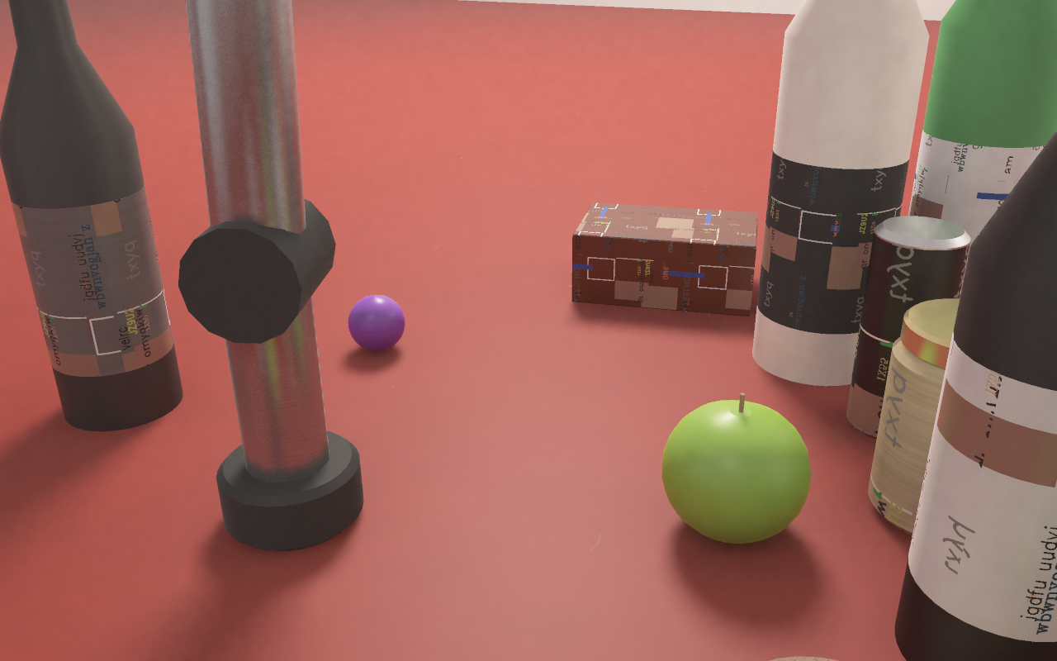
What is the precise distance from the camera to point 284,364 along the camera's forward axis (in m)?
0.46

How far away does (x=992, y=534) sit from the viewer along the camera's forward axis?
0.36m

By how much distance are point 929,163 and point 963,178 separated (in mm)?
29

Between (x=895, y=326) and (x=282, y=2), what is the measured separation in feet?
1.25

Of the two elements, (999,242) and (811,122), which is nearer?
(999,242)

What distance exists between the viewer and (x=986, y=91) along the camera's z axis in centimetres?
62.4

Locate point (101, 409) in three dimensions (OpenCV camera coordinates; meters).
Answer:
(-0.274, 0.051, 0.593)

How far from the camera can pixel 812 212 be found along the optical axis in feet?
1.98

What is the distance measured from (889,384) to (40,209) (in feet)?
1.60

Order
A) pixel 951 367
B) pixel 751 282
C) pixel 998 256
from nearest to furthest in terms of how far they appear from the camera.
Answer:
pixel 998 256 < pixel 951 367 < pixel 751 282

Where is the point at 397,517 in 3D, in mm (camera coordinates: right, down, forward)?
(-73, 104, 511)

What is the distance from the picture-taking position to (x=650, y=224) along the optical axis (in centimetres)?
78.9

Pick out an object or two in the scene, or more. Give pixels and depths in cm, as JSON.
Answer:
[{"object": "ball", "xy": [376, 322], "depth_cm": 68.1}]

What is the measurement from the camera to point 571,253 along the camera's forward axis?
905mm

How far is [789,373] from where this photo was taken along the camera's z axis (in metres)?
0.66

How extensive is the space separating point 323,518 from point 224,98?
21.6cm

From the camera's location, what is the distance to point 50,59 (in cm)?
52.3

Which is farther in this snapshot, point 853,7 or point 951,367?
point 853,7
